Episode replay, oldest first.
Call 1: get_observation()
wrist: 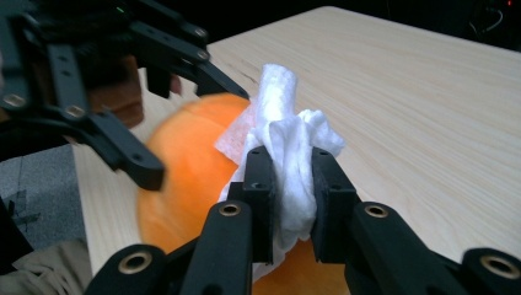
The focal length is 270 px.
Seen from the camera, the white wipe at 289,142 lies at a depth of 3.6 in.
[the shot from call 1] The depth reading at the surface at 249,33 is 22.3 in.
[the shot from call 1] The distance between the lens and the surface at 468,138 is 10.9 in.
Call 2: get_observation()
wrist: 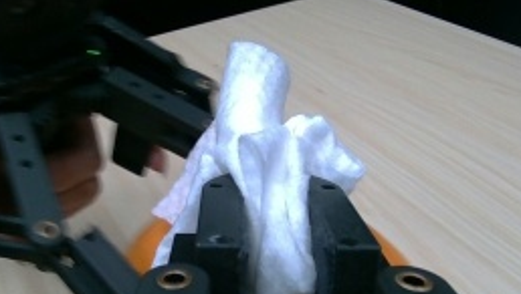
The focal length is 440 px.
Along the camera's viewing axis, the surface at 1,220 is 4.7 in out.
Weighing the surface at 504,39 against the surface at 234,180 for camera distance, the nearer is the surface at 234,180.
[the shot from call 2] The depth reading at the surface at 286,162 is 3.7 in.
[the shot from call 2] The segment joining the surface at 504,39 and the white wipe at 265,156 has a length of 69.9 in.
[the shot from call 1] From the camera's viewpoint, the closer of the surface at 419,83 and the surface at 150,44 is the surface at 150,44.
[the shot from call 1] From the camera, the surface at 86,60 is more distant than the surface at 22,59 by 1.0 in.
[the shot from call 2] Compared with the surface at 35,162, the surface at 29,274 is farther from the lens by 5.2 in.
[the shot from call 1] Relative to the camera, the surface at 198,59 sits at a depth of 6.1 in.
